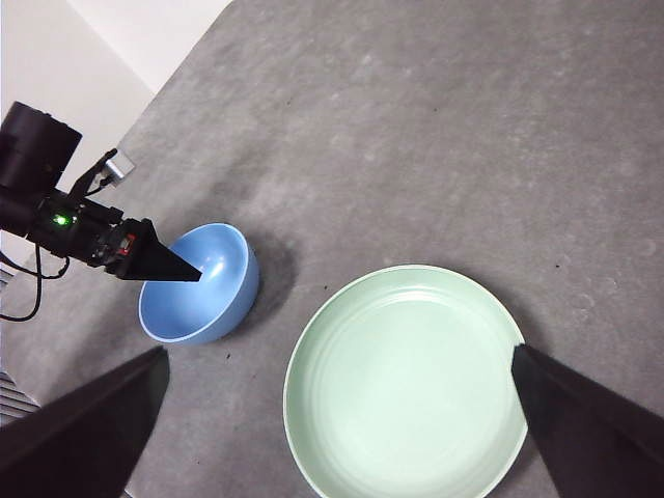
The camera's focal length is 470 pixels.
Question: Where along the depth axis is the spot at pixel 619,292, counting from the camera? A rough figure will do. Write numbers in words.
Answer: fourteen inches

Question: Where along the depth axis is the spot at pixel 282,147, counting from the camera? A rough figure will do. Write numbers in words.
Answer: twenty-five inches

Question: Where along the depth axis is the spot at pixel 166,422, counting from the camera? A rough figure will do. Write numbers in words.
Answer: eighteen inches

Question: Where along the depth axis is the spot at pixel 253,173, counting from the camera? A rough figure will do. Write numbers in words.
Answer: twenty-four inches

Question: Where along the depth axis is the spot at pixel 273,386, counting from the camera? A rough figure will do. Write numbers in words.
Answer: seventeen inches

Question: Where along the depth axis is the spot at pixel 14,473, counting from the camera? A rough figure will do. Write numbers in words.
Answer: three inches

